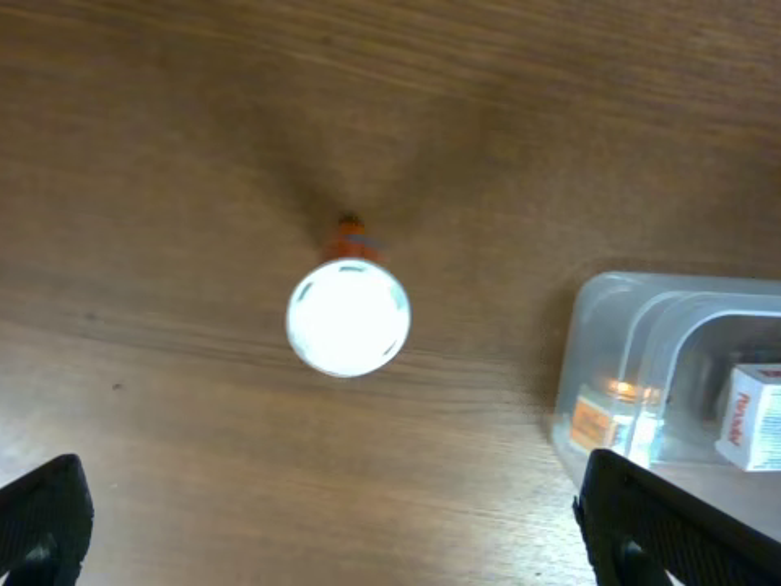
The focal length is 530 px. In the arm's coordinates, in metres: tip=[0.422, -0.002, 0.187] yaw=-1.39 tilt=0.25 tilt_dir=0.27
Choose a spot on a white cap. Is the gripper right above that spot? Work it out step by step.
White cap: at (347, 306)
Spot straight below the gripper: (341, 370)
Offset right in the image: about 0.001 m
Offset up in the image: about 0.018 m
Image right, in the arm's axes = (cos(yaw), sin(yaw)) = (cos(-1.39), sin(-1.39)) = (0.180, -0.984)
Image up, in the arm's axes = (-sin(yaw), cos(yaw)) = (0.984, 0.180)
Move = offset right * image right + offset up * image up = 0.001 * (0.180, -0.984) + 0.018 * (0.984, 0.180) = (0.018, 0.002) m
Goal = tip + move = (0.422, -0.002) + (0.018, 0.002) = (0.440, 0.000) m
Length of the move = sqrt(0.018^2 + 0.002^2) = 0.018 m
Lined up (within 0.02 m)? 0.018 < 0.02, so yes
